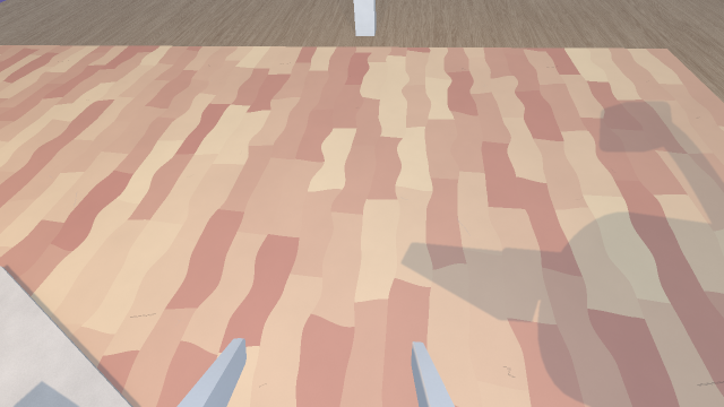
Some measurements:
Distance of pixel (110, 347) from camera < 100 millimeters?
no

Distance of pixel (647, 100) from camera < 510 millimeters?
yes

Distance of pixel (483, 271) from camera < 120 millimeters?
no

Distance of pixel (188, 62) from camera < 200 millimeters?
no

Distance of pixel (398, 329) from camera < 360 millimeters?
yes

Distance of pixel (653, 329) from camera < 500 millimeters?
yes

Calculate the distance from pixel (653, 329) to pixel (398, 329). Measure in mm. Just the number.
158

